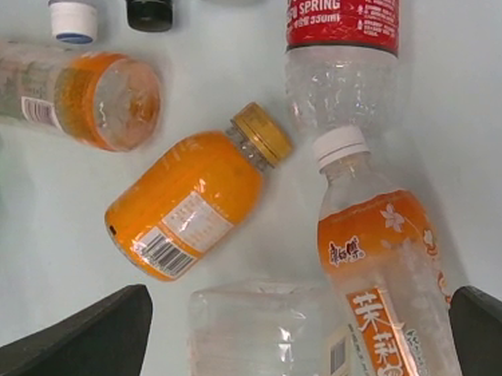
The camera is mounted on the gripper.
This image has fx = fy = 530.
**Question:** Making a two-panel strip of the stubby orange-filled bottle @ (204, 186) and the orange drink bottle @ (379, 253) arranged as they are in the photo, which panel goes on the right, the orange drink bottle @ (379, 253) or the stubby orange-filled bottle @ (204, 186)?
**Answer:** the orange drink bottle

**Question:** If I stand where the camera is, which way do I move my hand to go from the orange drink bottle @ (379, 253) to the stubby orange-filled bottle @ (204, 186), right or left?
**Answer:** left

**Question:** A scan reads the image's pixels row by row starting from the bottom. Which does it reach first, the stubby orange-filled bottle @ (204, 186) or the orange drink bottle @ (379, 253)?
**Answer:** the orange drink bottle

